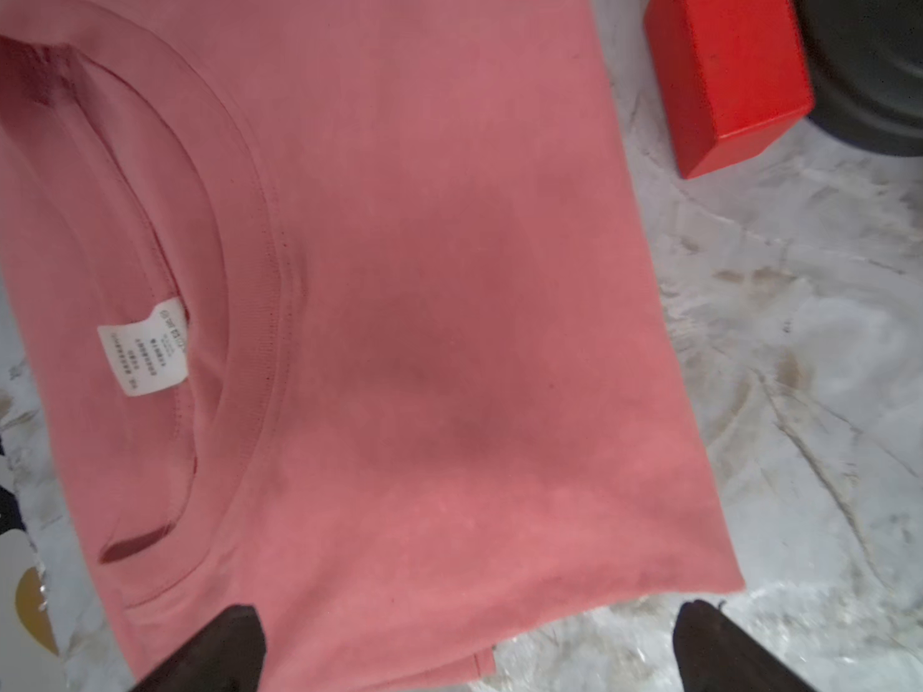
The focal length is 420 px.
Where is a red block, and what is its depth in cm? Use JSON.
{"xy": [724, 83], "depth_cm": 12.6}
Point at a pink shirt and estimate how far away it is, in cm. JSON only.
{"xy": [432, 323], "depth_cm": 14.6}
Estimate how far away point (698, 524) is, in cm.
14.7
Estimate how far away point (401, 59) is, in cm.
14.6
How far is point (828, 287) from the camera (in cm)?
15.4
